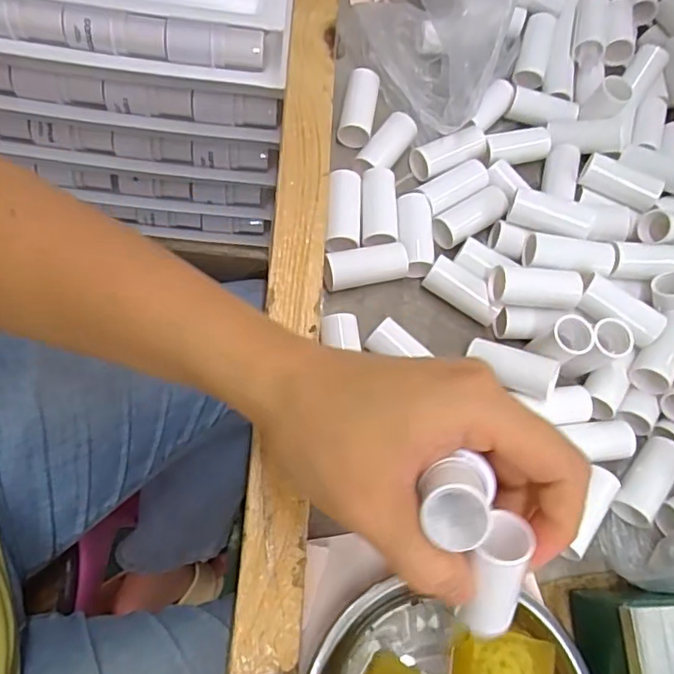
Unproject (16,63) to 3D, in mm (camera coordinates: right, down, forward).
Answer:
(-201, -171, 354)

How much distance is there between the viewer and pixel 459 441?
0.190 m

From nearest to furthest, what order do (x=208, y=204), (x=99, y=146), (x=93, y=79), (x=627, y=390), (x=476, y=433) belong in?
(x=476, y=433)
(x=627, y=390)
(x=93, y=79)
(x=99, y=146)
(x=208, y=204)

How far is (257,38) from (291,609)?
1.022 ft

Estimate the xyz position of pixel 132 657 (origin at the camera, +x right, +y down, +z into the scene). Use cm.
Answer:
(-13.0, 20.4, 36.0)

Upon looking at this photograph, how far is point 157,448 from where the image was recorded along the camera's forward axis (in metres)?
0.448

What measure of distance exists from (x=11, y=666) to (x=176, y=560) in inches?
13.51

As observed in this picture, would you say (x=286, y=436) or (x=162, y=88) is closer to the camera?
(x=286, y=436)

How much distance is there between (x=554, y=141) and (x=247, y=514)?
29.9 centimetres

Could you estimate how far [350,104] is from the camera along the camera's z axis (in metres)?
0.360

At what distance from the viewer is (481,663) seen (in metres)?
0.253

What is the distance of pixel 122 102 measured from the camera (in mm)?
378

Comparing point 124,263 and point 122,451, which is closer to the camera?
point 124,263

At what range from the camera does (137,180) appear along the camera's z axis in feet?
1.495

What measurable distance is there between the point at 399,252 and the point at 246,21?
0.163m

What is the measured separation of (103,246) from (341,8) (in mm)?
243

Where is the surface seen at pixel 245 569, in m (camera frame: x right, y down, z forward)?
(-0.040, 0.101, 0.246)

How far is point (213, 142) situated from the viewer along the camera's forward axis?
0.422 meters

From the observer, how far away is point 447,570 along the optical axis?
17.7 cm

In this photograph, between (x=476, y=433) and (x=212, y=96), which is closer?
(x=476, y=433)

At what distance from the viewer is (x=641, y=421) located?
1.016 ft

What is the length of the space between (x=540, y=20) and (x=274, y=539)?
0.378m

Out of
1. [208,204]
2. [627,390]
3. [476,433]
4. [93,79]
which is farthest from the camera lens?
[208,204]
